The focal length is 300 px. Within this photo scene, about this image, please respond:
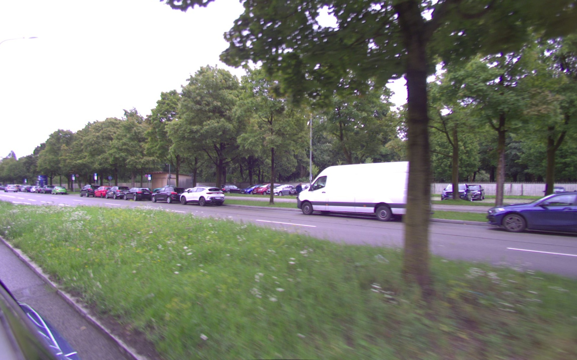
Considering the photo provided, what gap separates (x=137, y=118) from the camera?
194 feet

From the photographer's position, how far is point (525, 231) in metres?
10.3

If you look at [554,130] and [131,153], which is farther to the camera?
[131,153]

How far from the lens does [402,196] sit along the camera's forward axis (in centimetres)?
1287

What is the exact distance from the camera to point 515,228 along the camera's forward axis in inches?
409

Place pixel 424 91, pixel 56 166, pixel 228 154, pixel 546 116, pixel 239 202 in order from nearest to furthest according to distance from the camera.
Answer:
pixel 424 91 < pixel 546 116 < pixel 228 154 < pixel 239 202 < pixel 56 166

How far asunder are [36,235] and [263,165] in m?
43.0

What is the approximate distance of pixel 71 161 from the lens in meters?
52.3

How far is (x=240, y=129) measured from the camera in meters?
24.4

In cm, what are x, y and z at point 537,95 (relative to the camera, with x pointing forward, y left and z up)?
(1231, -1040, 332)

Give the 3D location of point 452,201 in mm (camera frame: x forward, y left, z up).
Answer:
(21055, -11835, -1555)

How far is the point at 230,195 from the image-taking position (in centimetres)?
4116

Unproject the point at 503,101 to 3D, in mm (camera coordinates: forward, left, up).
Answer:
(12075, -8828, 3034)

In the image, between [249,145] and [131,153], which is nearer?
[249,145]

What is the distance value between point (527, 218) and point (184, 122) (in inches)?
870

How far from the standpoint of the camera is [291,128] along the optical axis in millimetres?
20230

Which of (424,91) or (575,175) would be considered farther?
(575,175)

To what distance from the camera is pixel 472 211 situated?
55.8 feet

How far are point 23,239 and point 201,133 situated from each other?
16.5 meters

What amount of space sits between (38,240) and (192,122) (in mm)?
18392

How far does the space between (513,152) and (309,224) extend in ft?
151

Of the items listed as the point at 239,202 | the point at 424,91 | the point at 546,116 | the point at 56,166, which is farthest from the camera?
the point at 56,166

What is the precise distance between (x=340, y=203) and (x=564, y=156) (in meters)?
33.0
